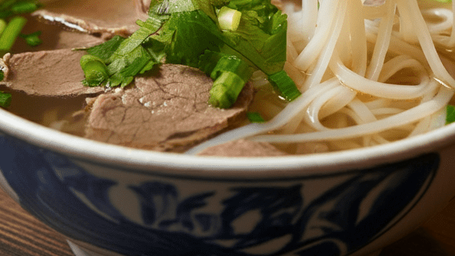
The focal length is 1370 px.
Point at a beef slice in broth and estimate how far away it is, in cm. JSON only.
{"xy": [161, 111], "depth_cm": 42.0}
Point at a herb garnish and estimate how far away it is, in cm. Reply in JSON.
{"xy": [201, 40], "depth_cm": 43.1}
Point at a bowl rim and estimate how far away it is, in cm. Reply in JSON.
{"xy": [181, 159], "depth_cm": 35.9}
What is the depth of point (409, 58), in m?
0.465
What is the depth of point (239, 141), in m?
0.408
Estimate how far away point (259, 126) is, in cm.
42.2
